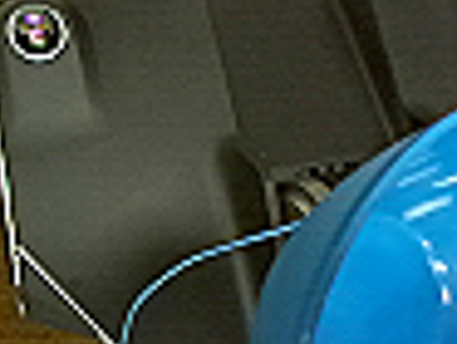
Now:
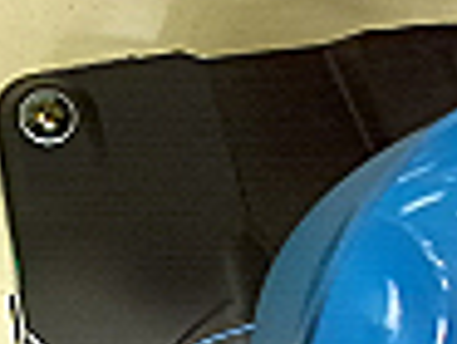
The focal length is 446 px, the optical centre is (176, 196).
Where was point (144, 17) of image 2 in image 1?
out of view
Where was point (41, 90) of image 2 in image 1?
[30, 6]
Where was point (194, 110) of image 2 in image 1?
[188, 32]
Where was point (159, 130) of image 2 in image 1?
[153, 51]
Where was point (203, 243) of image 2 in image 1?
[195, 165]
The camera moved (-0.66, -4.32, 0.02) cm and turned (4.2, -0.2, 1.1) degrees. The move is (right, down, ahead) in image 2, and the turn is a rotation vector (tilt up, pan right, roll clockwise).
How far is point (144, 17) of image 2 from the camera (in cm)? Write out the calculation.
Match in image 1: out of view, so can't triangulate
Estimated depth ~ 78.5 cm
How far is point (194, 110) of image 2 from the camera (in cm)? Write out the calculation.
Match in image 1: (188, 32)
Lens distortion: small
Corrected for the turn = (188, 32) rotated by (-4.2, 0.2, -1.1) degrees = (186, 68)
Parallax in y = 68 - 110 = -42 px
Pixels from centre = 68 - 196 = -128 px
Depth = (focal length * move down - pixels from centre * move ahead) / parallax = (446 * (-4.32) - (-128) * 0.02) / (-42) = (-1926.72 - (-2.56)) / (-42) = -1924.16 / (-42) = 45.8 cm
